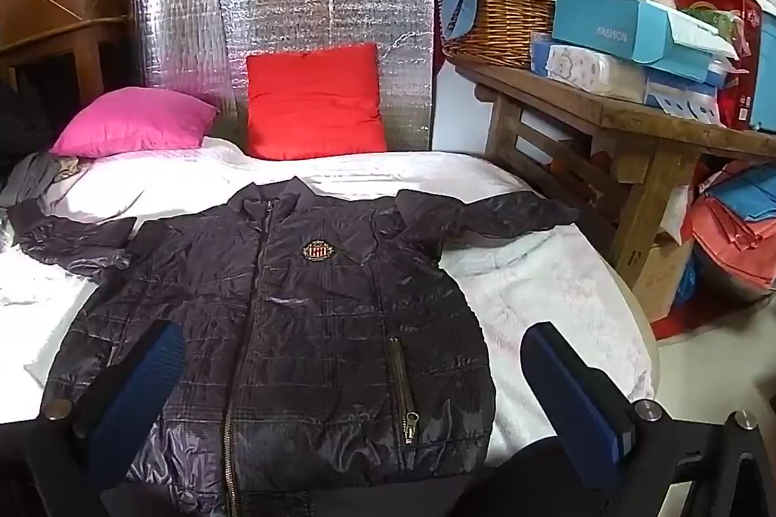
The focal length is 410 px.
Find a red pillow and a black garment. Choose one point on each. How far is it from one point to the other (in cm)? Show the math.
Red pillow: at (310, 103), depth: about 113.4 cm
Black garment: at (325, 326), depth: about 46.0 cm
Gap across the image: about 43.6 cm
Depth gap = 113.4 - 46.0 = 67.4 cm
Total distance = sqrt(gap across the image^2 + depth gap^2) = sqrt(43.6^2 + 67.4^2) = 80.3 cm
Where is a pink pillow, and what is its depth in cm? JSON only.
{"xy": [131, 118], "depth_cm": 82.2}
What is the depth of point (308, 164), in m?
0.970
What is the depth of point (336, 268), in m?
0.563
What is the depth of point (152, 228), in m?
0.651
